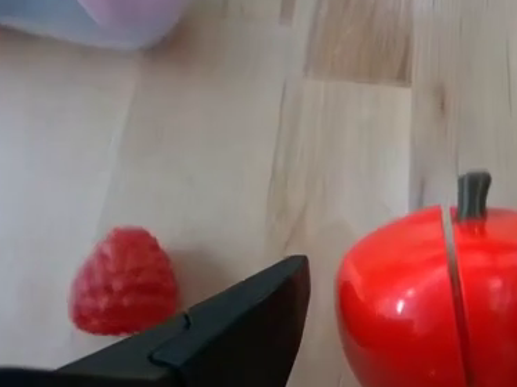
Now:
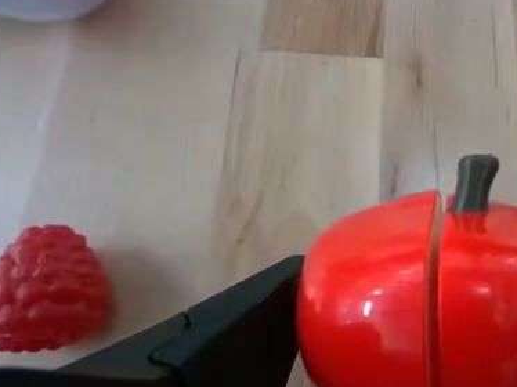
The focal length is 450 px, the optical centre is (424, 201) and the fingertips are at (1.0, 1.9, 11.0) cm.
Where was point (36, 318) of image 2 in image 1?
[129, 306]
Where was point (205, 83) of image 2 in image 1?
[256, 106]
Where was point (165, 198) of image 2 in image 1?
[223, 205]
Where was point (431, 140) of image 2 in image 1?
[454, 158]
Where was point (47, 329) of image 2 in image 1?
[137, 315]
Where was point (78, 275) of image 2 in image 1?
[158, 271]
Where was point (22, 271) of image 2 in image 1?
[117, 266]
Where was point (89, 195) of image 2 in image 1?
[157, 200]
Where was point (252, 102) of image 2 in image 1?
[297, 123]
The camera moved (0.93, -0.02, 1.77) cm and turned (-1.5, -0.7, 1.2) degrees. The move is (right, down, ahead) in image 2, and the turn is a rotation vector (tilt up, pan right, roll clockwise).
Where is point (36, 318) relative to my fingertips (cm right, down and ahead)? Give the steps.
In image 1: (129, 306)
Lens distortion: small
Corrected for the turn = (129, 306) rotated by (1.5, 0.7, -1.2) degrees = (141, 299)
Shift in x = 141 - 36 = 105 px
Pixels from centre = 141 - 424 = -283 px
Depth = (focal length × move right - pixels from centre × move ahead) / shift = (450 × 0.93 - (-283) × 1.77) / 105 = (418.5 - (-500.91)) / 105 = 919.41 / 105 = 8.8 cm
Right of the camera ≈ -7.7 cm
Down from the camera ≈ 2.3 cm
From the fingertips = (right, down, depth) - fingertips = (-7.7, 2.3, 8.8) - (1.0, 1.9, 11.0) = (-8.7, 0.4, -2.2) cm
Between the fingers? no
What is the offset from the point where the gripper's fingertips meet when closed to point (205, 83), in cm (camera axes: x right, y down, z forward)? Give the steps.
In image 1: (256, 106)
Lens distortion: small
Corrected for the turn = (256, 106) rotated by (1.5, 0.7, -1.2) degrees = (259, 98)
Shift in x = 259 - 205 = 54 px
Pixels from centre = 259 - 424 = -165 px
Depth = (focal length × move right - pixels from centre × move ahead) / shift = (450 × 0.93 - (-165) × 1.77) / 54 = (418.5 - (-292.05)) / 54 = 710.55 / 54 = 13.2 cm
Right of the camera = (x - centre x) × depth / focal length = (205 - 424) × 13.2 / 450 = -6.4 cm
Down from the camera = (y - centre y) × depth / focal length = (83 - 201) × 13.2 / 450 = -3.5 cm
From the fingertips = (right, down, depth) - fingertips = (-6.4, -3.5, 13.2) - (1.0, 1.9, 11.0) = (-7.4, -5.4, 2.2) cm
Between the fingers? no
